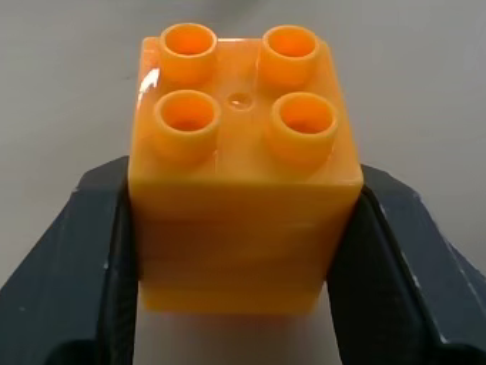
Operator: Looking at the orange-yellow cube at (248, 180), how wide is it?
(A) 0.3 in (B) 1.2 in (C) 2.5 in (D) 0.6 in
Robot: B
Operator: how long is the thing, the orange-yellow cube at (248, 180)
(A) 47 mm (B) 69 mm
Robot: A
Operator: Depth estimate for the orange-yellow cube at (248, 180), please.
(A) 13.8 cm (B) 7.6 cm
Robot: B
